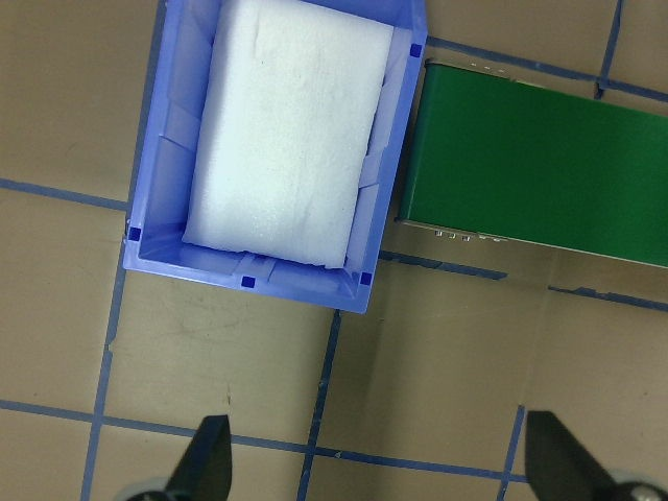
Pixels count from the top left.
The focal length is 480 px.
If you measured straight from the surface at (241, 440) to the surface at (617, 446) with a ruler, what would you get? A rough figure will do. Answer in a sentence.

That's roughly 46cm.

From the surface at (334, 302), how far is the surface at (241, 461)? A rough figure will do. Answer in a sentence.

That's roughly 28cm.

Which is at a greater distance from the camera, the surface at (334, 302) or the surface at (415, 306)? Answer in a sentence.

The surface at (415, 306) is the more distant one.

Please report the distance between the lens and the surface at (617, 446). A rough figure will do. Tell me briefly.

60cm or so.

